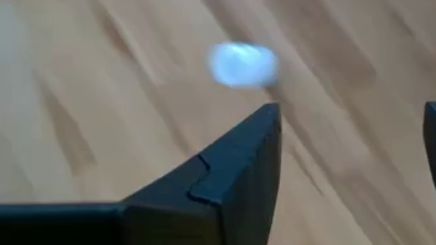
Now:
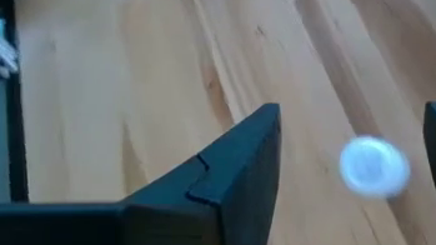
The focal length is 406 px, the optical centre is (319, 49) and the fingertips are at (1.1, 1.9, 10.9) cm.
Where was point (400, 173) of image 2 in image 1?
[271, 67]
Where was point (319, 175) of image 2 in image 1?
[208, 81]
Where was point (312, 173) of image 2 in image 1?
[203, 80]
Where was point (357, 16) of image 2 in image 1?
out of view
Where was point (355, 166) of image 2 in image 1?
[228, 65]
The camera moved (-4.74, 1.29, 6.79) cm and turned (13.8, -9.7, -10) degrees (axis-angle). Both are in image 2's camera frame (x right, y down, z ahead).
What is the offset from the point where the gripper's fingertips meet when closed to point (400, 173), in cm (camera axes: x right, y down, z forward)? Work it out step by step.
Match in image 1: (271, 67)
Lens distortion: small
Corrected for the turn = (271, 67) rotated by (-13.8, 9.7, 10) degrees = (328, 164)
Disparity in x = 328 - 400 = -72 px
Pixels from centre = 328 - 319 = 9 px
Depth = (focal length * move right - pixels from centre * move ahead) / disparity = (406 * (-4.74) - 9 * 6.79) / (-72) = (-1924.44 - 61.11) / (-72) = -1985.55 / (-72) = 27.6 cm
Right of the camera = (x - centre x) * depth / focal length = (400 - 319) * 27.6 / 406 = 5.5 cm
Down from the camera = (y - centre y) * depth / focal length = (173 - 49) * 27.6 / 406 = 8.4 cm
From the fingertips = (right, down, depth) - fingertips = (5.5, 8.4, 27.6) - (1.1, 1.9, 10.9) = (4.4, 6.5, 16.7) cm
Is that point where the fingertips would close? no
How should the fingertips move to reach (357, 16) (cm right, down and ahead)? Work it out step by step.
Match in image 1: out of view, so can't triangulate
Estimated depth ≈ 32.6 cm
Right of the camera = (x - centre x) * depth / focal length = (357 - 319) * 32.6 / 406 = 3.1 cm
Down from the camera = (y - centre y) * depth / focal length = (16 - 49) * 32.6 / 406 = -2.6 cm
From the fingertips = (right, down, depth) - fingertips = (3.1, -2.6, 32.6) - (1.1, 1.9, 10.9) = (2.0, -4.5, 21.7) cm
Is that point where the fingertips would close? no
